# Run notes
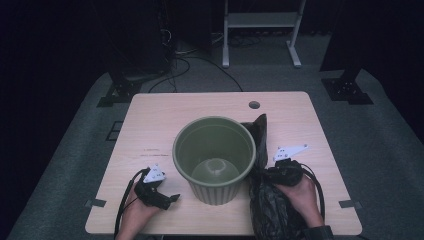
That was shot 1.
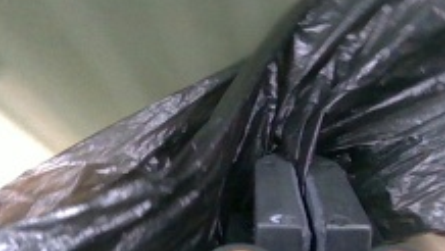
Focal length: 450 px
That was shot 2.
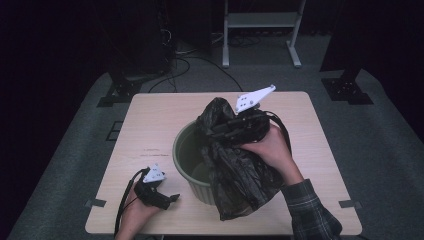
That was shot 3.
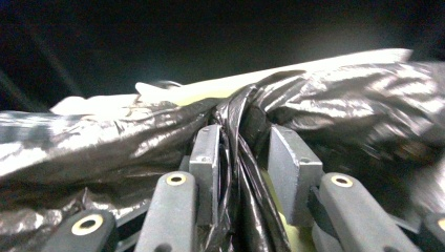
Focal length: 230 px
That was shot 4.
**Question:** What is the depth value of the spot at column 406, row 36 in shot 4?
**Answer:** 124.7 centimetres

